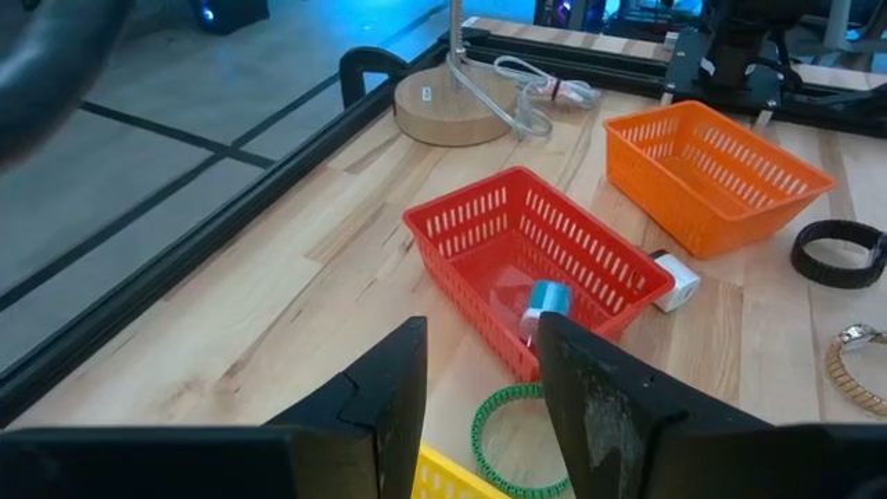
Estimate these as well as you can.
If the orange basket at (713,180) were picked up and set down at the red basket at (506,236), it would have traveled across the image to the left.
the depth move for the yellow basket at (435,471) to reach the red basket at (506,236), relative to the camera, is farther
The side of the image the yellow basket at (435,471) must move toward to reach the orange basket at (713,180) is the right.
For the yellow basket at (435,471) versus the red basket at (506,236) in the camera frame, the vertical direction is down.
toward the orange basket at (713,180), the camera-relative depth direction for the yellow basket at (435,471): farther
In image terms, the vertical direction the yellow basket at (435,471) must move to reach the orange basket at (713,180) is up.
